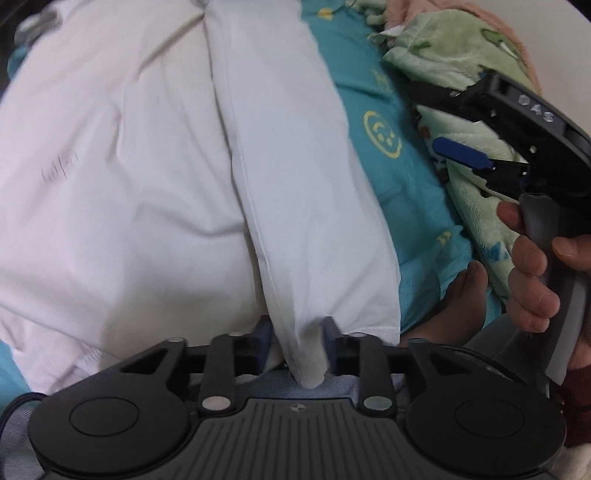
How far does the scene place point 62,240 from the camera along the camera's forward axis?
0.13m

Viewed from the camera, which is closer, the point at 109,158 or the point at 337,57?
the point at 109,158

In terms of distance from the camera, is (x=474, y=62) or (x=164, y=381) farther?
(x=474, y=62)

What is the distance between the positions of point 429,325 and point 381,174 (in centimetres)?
17.7

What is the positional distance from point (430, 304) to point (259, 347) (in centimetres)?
25.0

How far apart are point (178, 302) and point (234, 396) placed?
0.11m

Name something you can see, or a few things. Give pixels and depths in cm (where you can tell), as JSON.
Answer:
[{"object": "teal bed sheet", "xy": [406, 177], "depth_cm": 33.3}, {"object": "white shirt", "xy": [295, 166]}]

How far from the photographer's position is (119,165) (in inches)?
5.89

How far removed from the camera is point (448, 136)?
1.122 feet

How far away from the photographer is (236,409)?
61mm

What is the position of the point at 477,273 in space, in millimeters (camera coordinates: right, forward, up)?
(210, 275, -19)

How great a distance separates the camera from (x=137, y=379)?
6.3cm

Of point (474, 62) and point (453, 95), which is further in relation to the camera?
point (474, 62)

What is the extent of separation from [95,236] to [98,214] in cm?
1.5

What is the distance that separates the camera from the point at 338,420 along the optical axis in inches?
2.16

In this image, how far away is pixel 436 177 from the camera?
418 mm

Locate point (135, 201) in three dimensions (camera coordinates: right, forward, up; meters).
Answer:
(-0.103, 0.151, 0.036)

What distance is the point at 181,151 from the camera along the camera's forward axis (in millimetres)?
169
